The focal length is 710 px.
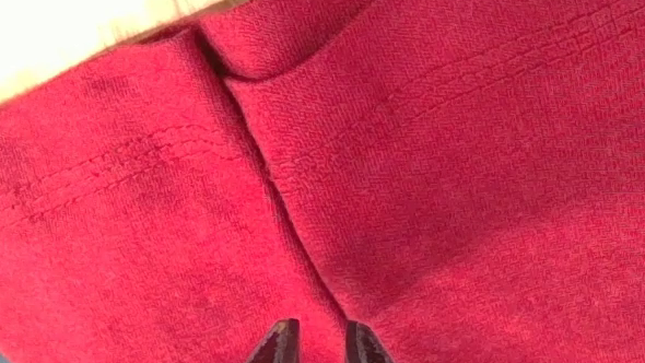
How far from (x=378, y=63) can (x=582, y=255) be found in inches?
2.46

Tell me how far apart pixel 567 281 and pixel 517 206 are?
0.93 inches

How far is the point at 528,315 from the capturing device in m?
0.167

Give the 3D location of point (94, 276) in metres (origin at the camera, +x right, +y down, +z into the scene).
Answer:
(-0.057, 0.024, 0.175)

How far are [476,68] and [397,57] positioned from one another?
1.5 cm

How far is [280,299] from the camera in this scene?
0.567ft

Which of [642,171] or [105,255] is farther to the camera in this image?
[105,255]

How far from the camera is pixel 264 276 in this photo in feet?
0.558

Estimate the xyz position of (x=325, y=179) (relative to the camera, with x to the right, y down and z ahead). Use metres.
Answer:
(0.001, 0.000, 0.153)

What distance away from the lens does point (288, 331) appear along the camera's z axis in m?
0.135

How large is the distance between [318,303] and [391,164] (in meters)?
0.042

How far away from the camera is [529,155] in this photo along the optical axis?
0.145m

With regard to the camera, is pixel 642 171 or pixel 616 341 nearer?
pixel 642 171

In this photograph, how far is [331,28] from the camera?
0.460ft

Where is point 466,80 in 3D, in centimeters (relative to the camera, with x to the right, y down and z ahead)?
(2.8, -1.9, 14.0)

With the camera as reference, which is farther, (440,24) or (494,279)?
(494,279)

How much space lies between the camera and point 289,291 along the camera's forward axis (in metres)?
0.171

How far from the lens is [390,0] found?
0.439 ft

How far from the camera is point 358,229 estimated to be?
0.158m

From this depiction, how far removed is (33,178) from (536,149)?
4.43 inches

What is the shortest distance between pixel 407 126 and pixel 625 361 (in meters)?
0.081
